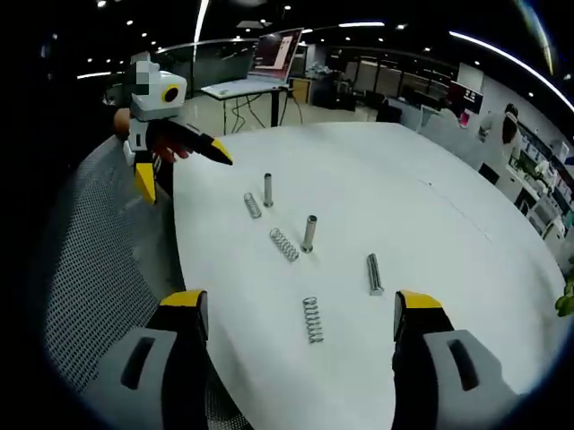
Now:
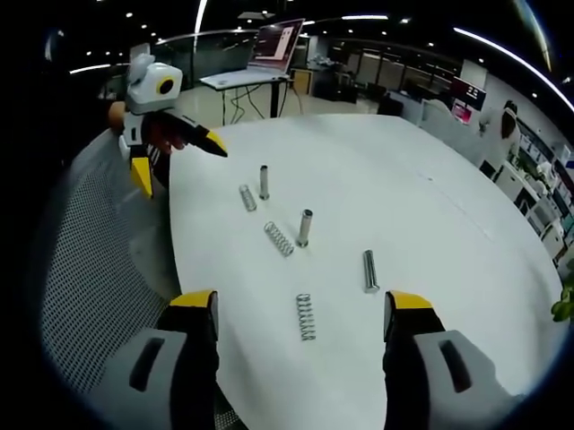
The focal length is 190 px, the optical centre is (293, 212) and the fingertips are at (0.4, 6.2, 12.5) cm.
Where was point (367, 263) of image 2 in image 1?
[370, 267]
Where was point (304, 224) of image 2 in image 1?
[309, 229]
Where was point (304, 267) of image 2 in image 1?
[309, 272]
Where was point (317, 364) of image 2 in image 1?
[323, 367]
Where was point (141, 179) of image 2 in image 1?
[145, 185]
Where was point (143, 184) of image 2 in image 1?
[146, 190]
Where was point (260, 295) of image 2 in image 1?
[266, 300]
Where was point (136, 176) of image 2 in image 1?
[140, 183]
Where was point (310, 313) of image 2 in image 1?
[317, 316]
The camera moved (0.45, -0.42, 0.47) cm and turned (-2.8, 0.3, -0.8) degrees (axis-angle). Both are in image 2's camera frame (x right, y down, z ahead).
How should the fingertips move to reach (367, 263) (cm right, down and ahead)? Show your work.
Match in image 1: (370, 267)
Lens distortion: small
Corrected for the turn = (370, 267) rotated by (2.8, -0.3, 0.8) degrees = (367, 258)
Shift in y = 258 − 263 = -5 px, too small to triangulate
Depth ≈ 22.8 cm
Right of the camera ≈ 9.5 cm
Down from the camera ≈ 6.6 cm
Offset = (right, down, depth) − fingertips = (9.5, 6.6, 22.8) − (0.4, 6.2, 12.5) = (9.1, 0.4, 10.3) cm
If I closed now, would that point be between the fingertips? no
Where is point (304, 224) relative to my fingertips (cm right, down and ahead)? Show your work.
Match in image 1: (309, 229)
Lens distortion: small
Corrected for the turn = (309, 229) rotated by (2.8, -0.3, 0.8) degrees = (308, 220)
Shift in x = 308 − 304 = 4 px, too small to triangulate
Depth ≈ 21.8 cm
Right of the camera = (x − centre x) × depth / focal length = (304 − 293) × 21.8 / 190 = 1.3 cm
Down from the camera = (y − centre y) × depth / focal length = (224 − 212) × 21.8 / 190 = 1.4 cm
Offset = (right, down, depth) − fingertips = (1.3, 1.4, 21.8) − (0.4, 6.2, 12.5) = (0.9, -4.8, 9.3) cm
If I closed now, would that point be between the fingertips? no
